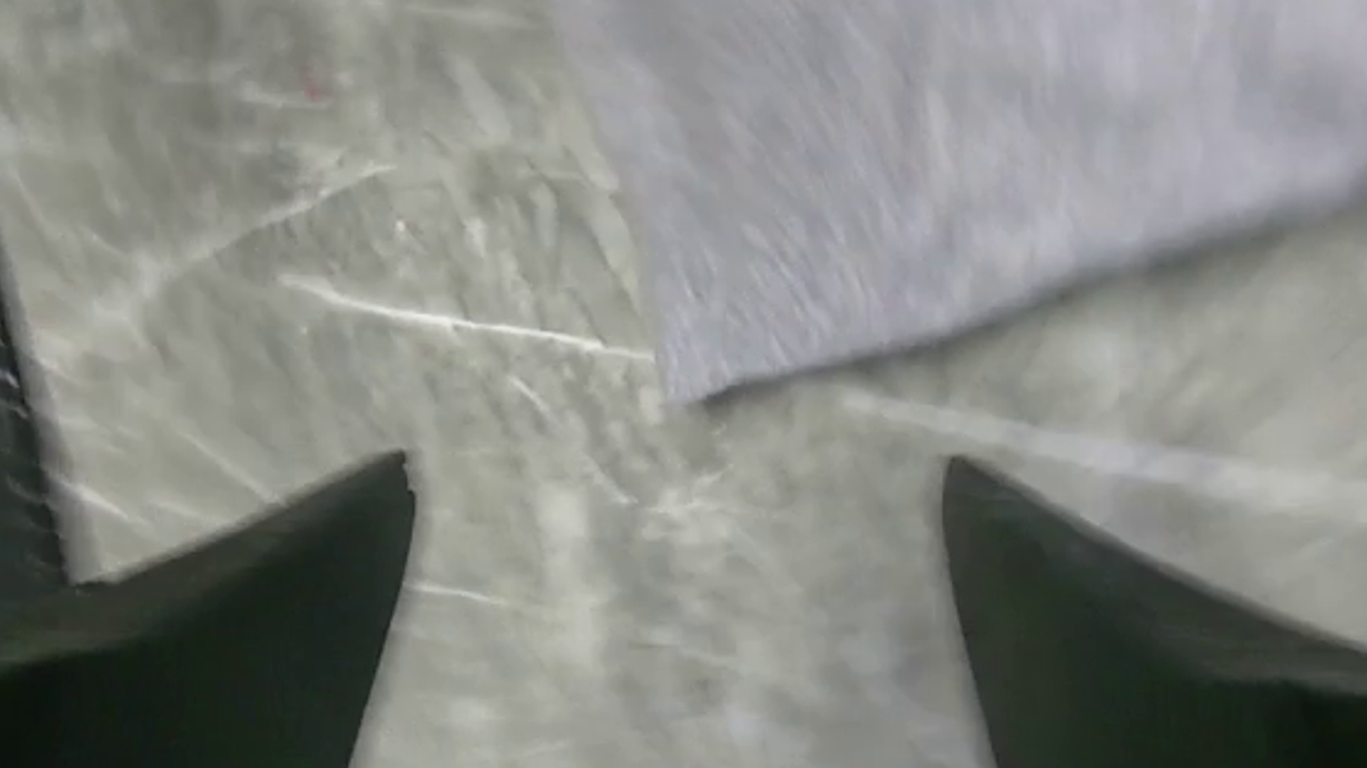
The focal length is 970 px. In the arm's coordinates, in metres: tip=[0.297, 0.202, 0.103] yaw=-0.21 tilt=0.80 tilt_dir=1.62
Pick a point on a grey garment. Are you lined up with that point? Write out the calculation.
Grey garment: at (941, 52)
Spot straight below the gripper: (780, 400)
Gap right in the image ≈ 0.035 m
Gap up in the image ≈ 0.078 m
Image right, in the arm's axes = (cos(yaw), sin(yaw)) = (cos(-0.21), sin(-0.21)) = (0.978, -0.208)
Image up, in the arm's axes = (-sin(yaw), cos(yaw)) = (0.208, 0.978)
Move = gap right × image right + gap up × image up = 0.035 × (0.978, -0.208) + 0.078 × (0.208, 0.978) = (0.050, 0.069) m
New position = tip + move = (0.297, 0.202) + (0.050, 0.069) = (0.347, 0.271) m
Distance to move = √(0.050² + 0.069²) = 0.085 m
Lined up (within 0.02 m)? 0.085 ≥ 0.02, so no
